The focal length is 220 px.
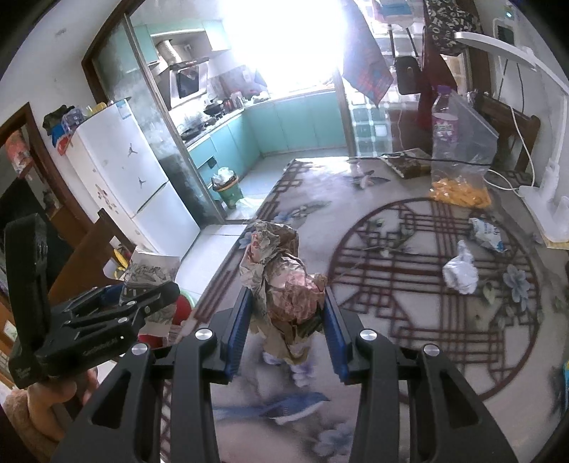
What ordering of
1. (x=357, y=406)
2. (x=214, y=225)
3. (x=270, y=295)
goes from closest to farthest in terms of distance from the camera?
(x=270, y=295) → (x=357, y=406) → (x=214, y=225)

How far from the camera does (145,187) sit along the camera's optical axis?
1408 mm

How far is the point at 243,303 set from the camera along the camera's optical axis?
0.103m

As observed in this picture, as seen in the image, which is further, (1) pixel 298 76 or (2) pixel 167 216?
(1) pixel 298 76

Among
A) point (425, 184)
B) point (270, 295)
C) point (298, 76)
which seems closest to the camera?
point (270, 295)

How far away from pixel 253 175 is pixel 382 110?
1898mm

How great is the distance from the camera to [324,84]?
212.5 cm

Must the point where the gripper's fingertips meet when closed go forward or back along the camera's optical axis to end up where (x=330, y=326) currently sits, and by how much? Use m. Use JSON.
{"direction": "back", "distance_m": 0.042}

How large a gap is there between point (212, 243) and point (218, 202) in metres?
0.402

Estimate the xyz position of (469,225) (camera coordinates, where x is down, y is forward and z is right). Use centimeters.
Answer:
(-3.0, 33.4, 38.4)

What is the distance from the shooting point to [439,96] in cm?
30.6

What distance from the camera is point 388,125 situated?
925 mm

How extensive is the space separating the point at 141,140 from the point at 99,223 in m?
1.176

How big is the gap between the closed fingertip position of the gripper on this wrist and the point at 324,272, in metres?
0.257

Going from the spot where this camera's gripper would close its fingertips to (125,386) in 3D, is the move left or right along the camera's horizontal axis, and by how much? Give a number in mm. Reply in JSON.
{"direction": "left", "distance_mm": 52}

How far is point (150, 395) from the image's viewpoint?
0.153 ft

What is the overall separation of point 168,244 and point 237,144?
4.821 feet

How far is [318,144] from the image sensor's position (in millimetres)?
2546

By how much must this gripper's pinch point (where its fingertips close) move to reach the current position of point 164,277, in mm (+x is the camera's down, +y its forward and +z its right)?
(-4, 36, -104)

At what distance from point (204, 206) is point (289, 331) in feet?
6.606

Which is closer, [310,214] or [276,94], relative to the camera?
[310,214]

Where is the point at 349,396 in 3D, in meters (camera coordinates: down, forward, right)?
(0.202, 0.221, 0.083)

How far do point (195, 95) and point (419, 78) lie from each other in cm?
263.2

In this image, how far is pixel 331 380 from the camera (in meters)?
0.245

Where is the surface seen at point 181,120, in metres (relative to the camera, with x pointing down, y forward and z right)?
(-1.475, 2.201, -1.279)

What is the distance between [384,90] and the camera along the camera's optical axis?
2.483 feet

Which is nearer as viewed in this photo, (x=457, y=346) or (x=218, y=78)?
(x=457, y=346)
